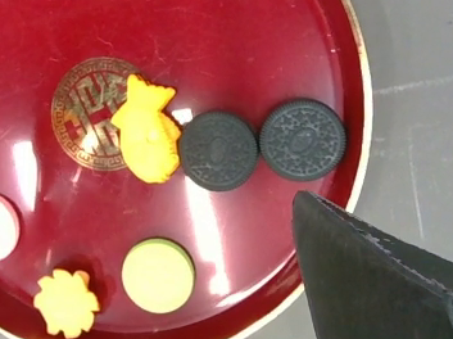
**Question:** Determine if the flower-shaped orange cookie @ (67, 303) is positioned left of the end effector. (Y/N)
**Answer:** Y

